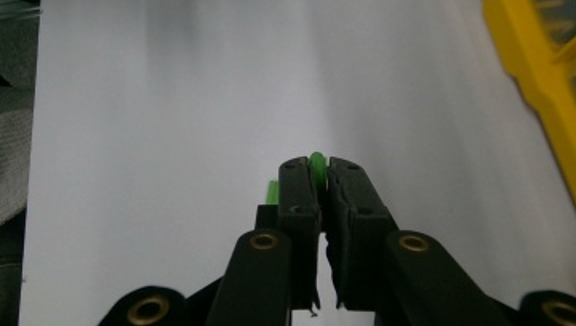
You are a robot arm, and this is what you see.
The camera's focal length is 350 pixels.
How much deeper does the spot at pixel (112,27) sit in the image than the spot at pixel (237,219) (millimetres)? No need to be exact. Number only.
52

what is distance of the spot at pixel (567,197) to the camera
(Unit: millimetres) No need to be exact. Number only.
197

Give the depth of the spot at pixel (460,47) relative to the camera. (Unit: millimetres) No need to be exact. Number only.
231

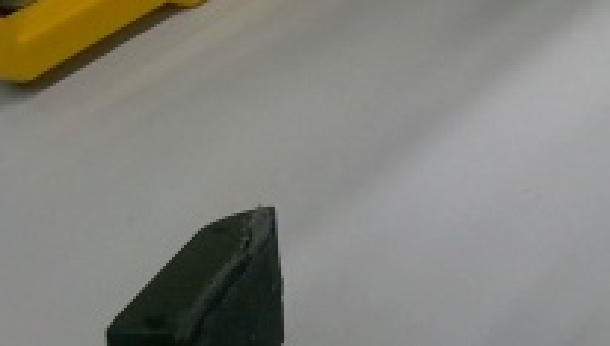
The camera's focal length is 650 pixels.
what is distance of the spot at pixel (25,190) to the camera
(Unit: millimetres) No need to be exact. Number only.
238

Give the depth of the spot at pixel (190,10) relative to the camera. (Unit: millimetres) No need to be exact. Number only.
280

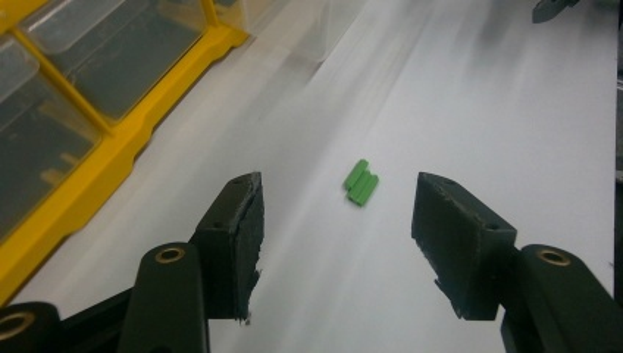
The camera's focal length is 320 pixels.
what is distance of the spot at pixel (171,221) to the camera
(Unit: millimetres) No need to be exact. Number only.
214

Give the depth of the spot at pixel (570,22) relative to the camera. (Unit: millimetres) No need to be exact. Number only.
303

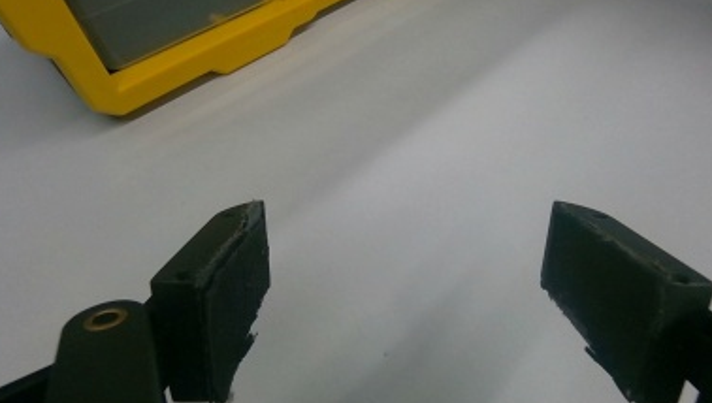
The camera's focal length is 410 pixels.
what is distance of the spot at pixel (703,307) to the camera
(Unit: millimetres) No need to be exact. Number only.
65

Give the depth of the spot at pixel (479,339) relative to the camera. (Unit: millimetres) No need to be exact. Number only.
174

